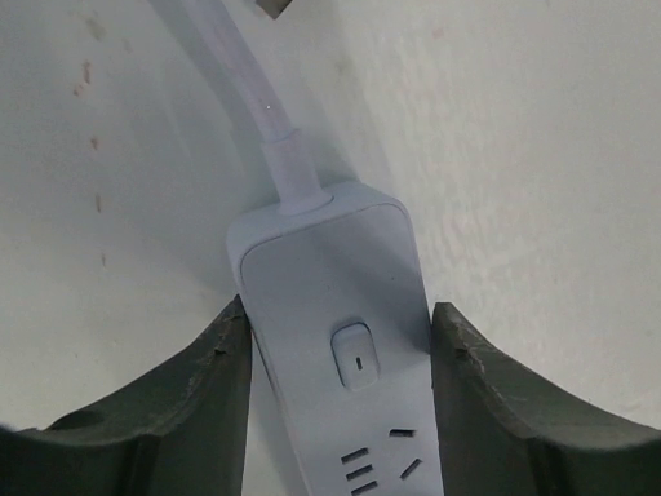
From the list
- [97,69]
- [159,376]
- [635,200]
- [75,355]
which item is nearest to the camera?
[159,376]

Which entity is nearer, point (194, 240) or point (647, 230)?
point (194, 240)

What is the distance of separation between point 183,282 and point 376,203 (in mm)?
58

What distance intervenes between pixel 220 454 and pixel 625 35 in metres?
0.153

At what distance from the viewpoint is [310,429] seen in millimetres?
146

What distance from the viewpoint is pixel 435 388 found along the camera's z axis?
5.15 inches

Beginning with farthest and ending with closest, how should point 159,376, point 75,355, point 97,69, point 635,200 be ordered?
point 635,200, point 75,355, point 97,69, point 159,376

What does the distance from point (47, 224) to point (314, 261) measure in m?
0.068

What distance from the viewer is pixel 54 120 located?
0.436 ft

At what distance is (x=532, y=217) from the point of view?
17.0 centimetres

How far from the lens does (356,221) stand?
132 millimetres

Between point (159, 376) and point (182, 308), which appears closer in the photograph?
point (159, 376)

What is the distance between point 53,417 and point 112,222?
0.200 feet

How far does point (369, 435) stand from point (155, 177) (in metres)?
0.089

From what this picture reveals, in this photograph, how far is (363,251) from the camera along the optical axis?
5.28 inches

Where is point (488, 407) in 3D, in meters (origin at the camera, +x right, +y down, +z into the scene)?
(0.023, 0.023, 0.080)

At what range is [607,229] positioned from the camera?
6.99 inches

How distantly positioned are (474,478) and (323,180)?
8.7cm

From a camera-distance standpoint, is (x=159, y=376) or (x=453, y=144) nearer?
(x=159, y=376)

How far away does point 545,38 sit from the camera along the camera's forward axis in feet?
0.493

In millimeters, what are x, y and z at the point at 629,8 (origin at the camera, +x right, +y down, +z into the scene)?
(85, -68, 152)

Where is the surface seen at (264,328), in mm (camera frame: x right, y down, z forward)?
(-16, 19, 134)

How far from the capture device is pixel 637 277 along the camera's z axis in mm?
187
